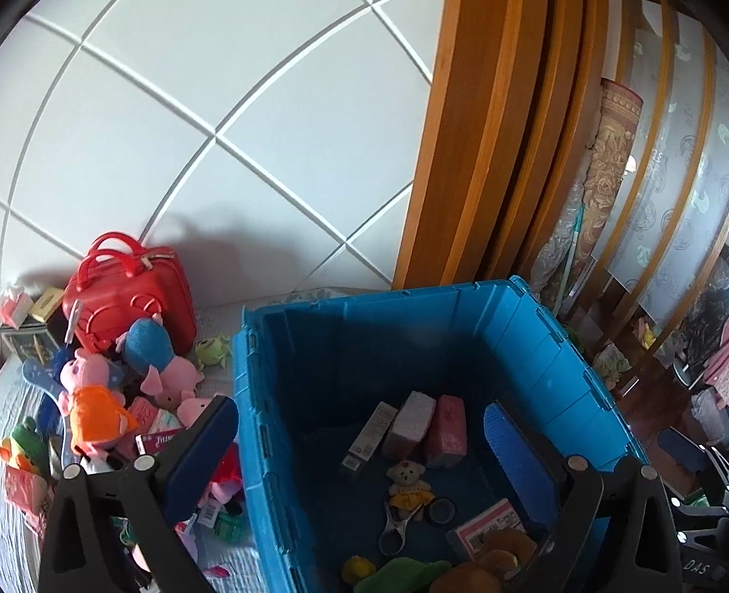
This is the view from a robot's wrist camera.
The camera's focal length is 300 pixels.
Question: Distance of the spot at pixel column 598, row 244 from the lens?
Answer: Close to 0.983 m.

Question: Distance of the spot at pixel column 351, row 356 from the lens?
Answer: Close to 0.418 m.

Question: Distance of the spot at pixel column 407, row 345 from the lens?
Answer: Close to 0.440 m.

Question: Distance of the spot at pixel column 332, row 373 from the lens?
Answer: Close to 0.429 m.

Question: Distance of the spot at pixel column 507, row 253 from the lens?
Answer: Close to 0.797 m.

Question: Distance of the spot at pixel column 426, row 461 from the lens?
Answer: Close to 0.470 m.

